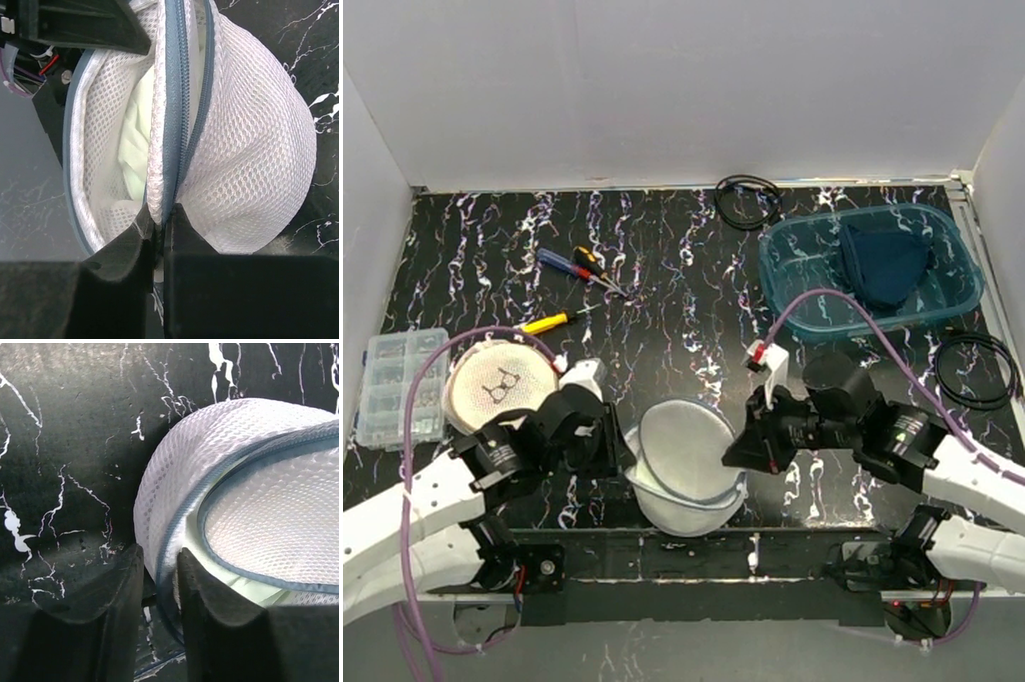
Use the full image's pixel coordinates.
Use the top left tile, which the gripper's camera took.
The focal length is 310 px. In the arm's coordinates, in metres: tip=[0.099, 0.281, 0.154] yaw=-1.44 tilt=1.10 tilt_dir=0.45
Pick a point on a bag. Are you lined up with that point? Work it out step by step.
Bag: at (246, 148)
Going straight down, the gripper lands at: (252, 210)
Gap right in the image ~ 0.037 m
Gap up in the image ~ 0.028 m
Image right, in the arm's axes = (cos(yaw), sin(yaw)) = (cos(-1.44), sin(-1.44)) = (0.130, -0.991)
Image up, in the arm's axes = (-sin(yaw), cos(yaw)) = (0.991, 0.130)
Move = gap right * image right + gap up * image up = 0.037 * (0.130, -0.991) + 0.028 * (0.991, 0.130) = (0.033, -0.033) m
Goal = tip + move = (0.099, 0.281) + (0.033, -0.033) = (0.132, 0.248) m
Length of the move = sqrt(0.033**2 + (-0.033)**2) = 0.047 m
Lined up (within 0.02 m)? 0.047 >= 0.02, so no
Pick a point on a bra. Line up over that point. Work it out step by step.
Bra: at (134, 137)
Going straight down, the gripper lands at: (252, 210)
Gap right in the image ~ -0.034 m
Gap up in the image ~ 0.044 m
Image right, in the arm's axes = (cos(yaw), sin(yaw)) = (cos(-1.44), sin(-1.44)) = (0.130, -0.991)
Image up, in the arm's axes = (-sin(yaw), cos(yaw)) = (0.991, 0.130)
Move = gap right * image right + gap up * image up = -0.034 * (0.130, -0.991) + 0.044 * (0.991, 0.130) = (0.039, 0.039) m
Goal = tip + move = (0.099, 0.281) + (0.039, 0.039) = (0.138, 0.320) m
Length of the move = sqrt(0.039**2 + 0.039**2) = 0.055 m
Lined up before the move (within 0.02 m)? 0.055 >= 0.02, so no
